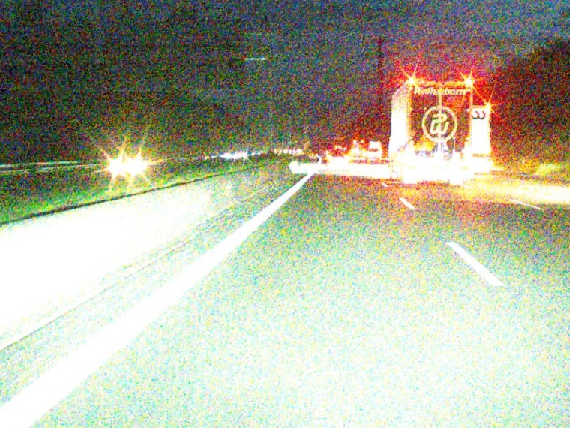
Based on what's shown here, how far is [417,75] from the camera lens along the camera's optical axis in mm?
45493

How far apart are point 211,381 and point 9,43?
237 feet

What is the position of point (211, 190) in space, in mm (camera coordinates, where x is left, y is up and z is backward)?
(1714, 527, -28344)

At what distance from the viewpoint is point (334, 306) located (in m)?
12.2

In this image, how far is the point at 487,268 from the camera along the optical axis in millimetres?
16122

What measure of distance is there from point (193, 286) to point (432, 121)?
32.5 meters

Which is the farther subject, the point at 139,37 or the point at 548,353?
the point at 139,37

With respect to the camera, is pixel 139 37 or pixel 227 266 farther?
pixel 139 37

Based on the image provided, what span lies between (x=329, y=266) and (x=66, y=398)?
347 inches

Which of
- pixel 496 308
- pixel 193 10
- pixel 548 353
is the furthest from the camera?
pixel 193 10

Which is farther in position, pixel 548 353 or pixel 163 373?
pixel 548 353

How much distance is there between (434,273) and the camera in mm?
15440

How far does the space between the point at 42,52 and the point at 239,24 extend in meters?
12.8

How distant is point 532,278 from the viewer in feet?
49.1

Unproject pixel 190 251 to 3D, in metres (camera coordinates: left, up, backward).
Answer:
(1.44, -0.55, -18.64)

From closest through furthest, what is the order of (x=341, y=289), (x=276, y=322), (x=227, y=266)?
(x=276, y=322), (x=341, y=289), (x=227, y=266)

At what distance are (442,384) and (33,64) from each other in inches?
2881

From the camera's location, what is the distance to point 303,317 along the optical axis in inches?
448

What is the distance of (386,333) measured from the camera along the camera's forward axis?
10.4 metres

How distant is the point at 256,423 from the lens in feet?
22.8

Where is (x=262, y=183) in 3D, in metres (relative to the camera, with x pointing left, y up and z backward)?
(0.83, 1.09, -45.49)

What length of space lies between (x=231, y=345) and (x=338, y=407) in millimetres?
2449

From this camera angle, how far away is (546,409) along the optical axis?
737 centimetres
